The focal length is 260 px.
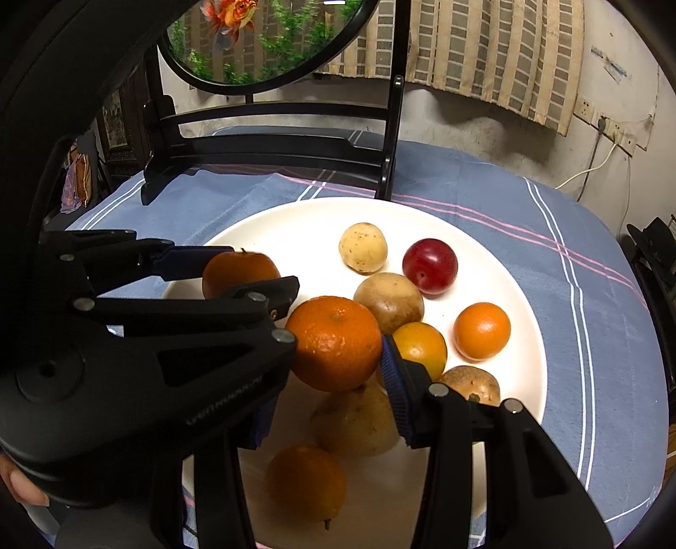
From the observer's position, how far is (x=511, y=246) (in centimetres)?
21.7

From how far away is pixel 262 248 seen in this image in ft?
0.684

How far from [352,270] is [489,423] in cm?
15.8

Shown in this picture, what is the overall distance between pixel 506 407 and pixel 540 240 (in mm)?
252

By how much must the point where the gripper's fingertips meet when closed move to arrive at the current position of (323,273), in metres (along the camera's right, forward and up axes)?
(-0.010, 0.073, 0.038)

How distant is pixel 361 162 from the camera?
10.81 inches

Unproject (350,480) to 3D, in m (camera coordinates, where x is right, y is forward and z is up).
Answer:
(0.008, 0.104, -0.106)

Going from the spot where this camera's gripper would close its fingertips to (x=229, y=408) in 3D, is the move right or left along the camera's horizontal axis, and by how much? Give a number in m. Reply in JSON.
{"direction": "left", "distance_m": 0.024}

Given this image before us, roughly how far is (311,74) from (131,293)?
2.555 feet

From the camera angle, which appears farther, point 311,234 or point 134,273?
point 311,234

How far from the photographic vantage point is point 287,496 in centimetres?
7.7

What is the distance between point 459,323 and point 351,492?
0.117 meters

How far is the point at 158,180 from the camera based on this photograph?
31.4cm

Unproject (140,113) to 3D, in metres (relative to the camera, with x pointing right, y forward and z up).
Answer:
(-1.004, 0.853, 0.836)

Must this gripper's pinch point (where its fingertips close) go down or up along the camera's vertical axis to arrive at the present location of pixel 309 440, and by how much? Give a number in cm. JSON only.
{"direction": "down", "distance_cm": 5.3}

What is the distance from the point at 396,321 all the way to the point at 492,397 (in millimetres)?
70

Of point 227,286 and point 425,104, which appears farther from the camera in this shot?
point 425,104

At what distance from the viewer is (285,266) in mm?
205

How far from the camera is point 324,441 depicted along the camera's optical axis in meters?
0.101

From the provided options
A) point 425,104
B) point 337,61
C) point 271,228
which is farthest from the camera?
point 425,104

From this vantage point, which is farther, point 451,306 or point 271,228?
point 271,228

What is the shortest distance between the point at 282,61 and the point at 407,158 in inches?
9.06

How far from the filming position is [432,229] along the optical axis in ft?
0.676

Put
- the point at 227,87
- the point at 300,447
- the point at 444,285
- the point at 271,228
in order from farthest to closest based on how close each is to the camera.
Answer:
the point at 227,87 → the point at 271,228 → the point at 444,285 → the point at 300,447

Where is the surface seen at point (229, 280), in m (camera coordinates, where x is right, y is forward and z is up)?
(-0.052, 0.121, -0.002)

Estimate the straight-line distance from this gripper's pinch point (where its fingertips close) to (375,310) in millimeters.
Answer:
34

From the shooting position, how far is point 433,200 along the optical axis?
27.1cm
